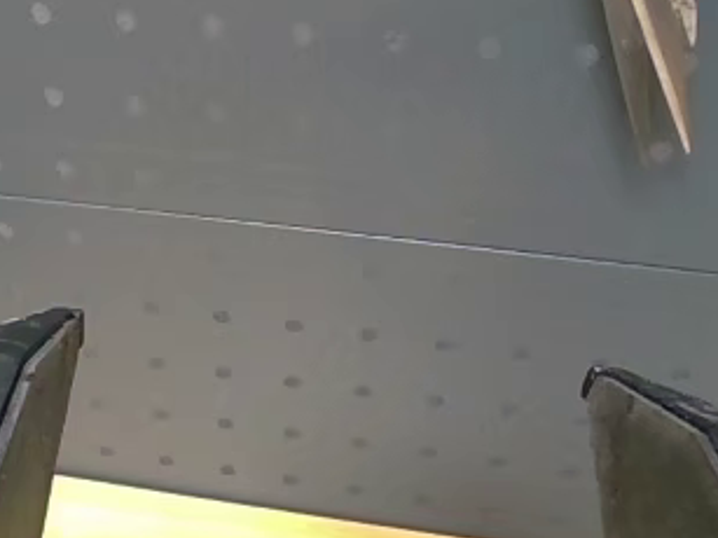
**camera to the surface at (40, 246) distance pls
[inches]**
11.5 in

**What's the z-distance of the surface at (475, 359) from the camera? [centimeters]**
29.3 cm

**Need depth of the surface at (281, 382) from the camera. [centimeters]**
31.0 cm

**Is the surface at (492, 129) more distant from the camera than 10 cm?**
yes

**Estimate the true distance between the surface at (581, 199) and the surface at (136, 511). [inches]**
7.8 in

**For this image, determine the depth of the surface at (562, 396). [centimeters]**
29.6 cm

